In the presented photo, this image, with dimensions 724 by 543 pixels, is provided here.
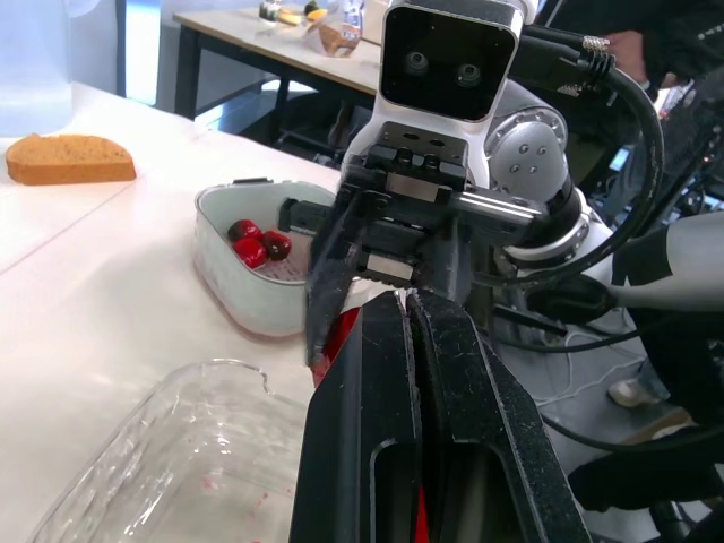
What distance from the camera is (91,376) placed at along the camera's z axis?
30.2 cm

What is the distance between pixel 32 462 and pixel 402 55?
0.931 ft

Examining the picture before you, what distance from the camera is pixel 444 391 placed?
6.2 centimetres

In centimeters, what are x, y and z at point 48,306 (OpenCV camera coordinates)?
(-24.4, 2.5, 34.0)

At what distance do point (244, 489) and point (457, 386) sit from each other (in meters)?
0.253

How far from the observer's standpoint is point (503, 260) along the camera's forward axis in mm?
313

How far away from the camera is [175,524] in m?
0.245

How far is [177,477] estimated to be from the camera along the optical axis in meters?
0.264

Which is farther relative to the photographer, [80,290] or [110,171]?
[110,171]

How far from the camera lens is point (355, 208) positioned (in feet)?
0.507

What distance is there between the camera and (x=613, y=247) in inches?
7.38

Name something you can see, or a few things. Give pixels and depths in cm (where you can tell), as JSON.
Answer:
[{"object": "clear bowl", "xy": [171, 437]}, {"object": "colander", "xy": [216, 243], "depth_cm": 35.2}]

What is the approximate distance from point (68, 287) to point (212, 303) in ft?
0.372

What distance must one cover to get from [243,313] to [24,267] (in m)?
0.190

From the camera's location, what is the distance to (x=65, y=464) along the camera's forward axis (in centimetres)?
25.0

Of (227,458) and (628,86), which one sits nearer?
(628,86)

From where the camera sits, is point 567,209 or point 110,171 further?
point 110,171

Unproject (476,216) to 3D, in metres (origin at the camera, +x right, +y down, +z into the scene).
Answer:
(0.039, -0.020, 0.158)
